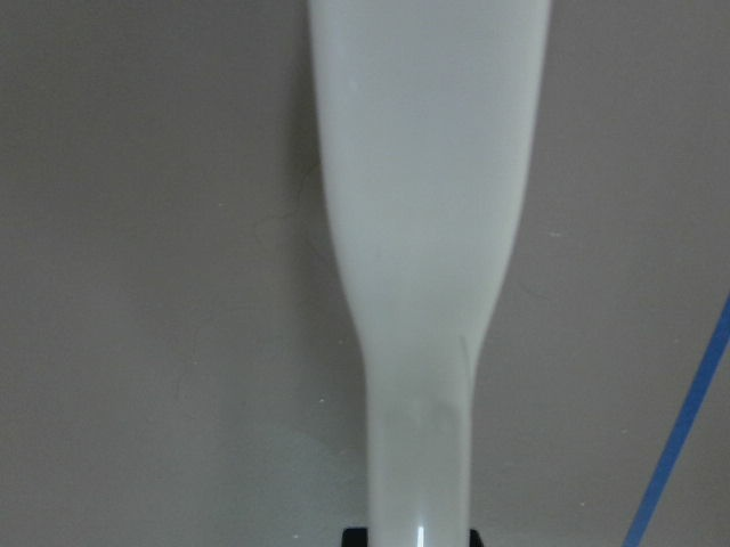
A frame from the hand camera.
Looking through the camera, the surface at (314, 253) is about 26.5 centimeters away.
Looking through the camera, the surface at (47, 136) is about 24.5 centimeters away.
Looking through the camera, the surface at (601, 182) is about 25.3 centimeters away.
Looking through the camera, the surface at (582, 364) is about 28.8 centimeters away.
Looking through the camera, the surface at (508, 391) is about 29.4 centimeters away.
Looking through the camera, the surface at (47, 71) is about 23.4 centimeters away.
